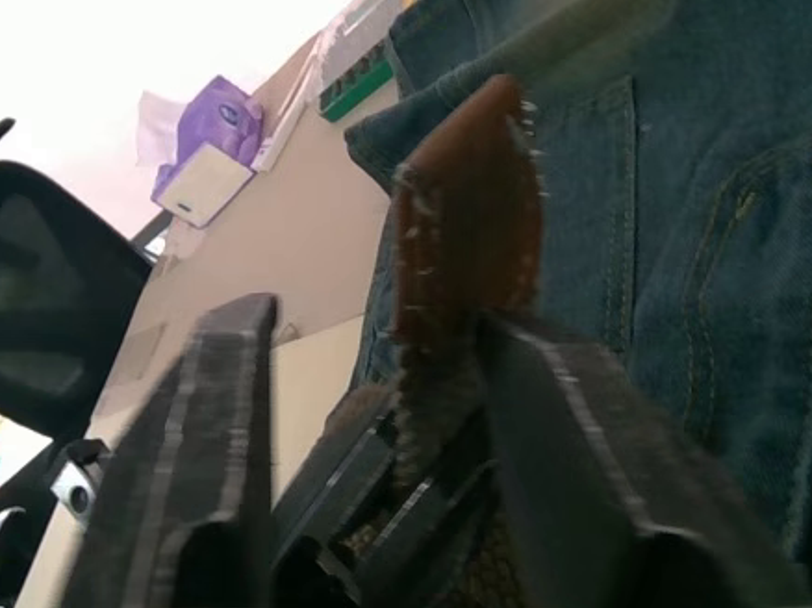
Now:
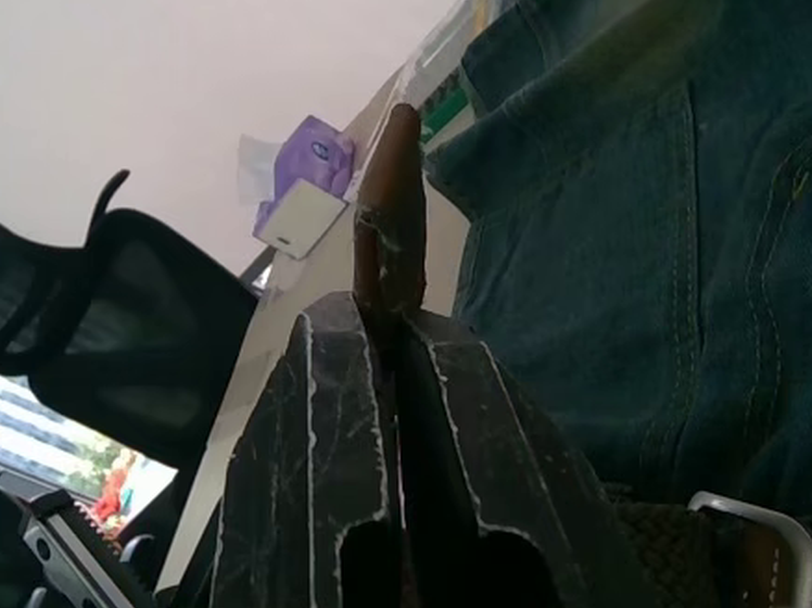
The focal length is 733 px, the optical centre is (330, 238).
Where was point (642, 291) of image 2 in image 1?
[573, 298]
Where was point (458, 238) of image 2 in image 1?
[376, 216]
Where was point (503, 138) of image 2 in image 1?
[429, 120]
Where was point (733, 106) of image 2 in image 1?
[678, 111]
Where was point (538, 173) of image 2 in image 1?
hidden
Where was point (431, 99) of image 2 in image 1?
[352, 69]
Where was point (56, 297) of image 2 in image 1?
out of view
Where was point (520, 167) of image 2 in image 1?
hidden
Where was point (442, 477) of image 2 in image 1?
on the gripper
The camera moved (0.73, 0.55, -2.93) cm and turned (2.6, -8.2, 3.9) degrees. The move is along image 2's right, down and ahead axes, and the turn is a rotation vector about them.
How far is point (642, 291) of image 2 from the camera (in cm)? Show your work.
Same point in image 1: (573, 298)
Lens distortion: small
Corrected for the turn = (573, 298) rotated by (-2.6, 8.2, -3.9) degrees = (703, 315)
Disparity in x = 703 - 642 = 61 px
Pixels from centre = 703 - 330 = 373 px
Depth = (focal length * move right - pixels from centre * move ahead) / disparity = (733 * 0.73 - 373 * (-2.93)) / 61 = (535.09 - (-1092.89)) / 61 = 1627.98 / 61 = 26.7 cm
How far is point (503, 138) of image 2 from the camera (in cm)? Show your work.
Same point in image 1: (429, 120)
Lens distortion: small
Corrected for the turn = (429, 120) rotated by (-2.6, 8.2, -3.9) degrees = (530, 141)
Disparity in x = 530 - 503 = 27 px
Pixels from centre = 530 - 330 = 200 px
Depth = (focal length * move right - pixels from centre * move ahead) / disparity = (733 * 0.73 - 200 * (-2.93)) / 27 = (535.09 - (-586)) / 27 = 1121.09 / 27 = 41.5 cm
